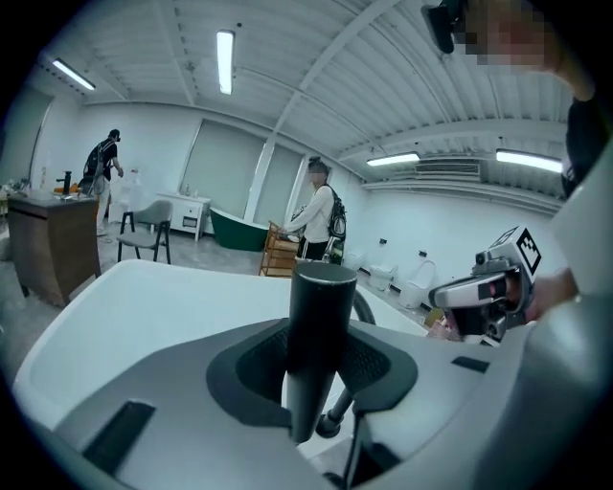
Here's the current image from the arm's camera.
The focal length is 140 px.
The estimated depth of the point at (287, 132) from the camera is 9 ft.
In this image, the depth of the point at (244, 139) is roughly 9 ft.
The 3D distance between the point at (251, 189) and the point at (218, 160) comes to 3 ft.
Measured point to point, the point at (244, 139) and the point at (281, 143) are 3 ft apart.
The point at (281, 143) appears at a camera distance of 10 ft.
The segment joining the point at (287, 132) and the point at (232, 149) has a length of 4 ft.
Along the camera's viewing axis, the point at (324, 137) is 9 ft out.
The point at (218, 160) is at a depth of 9 ft.
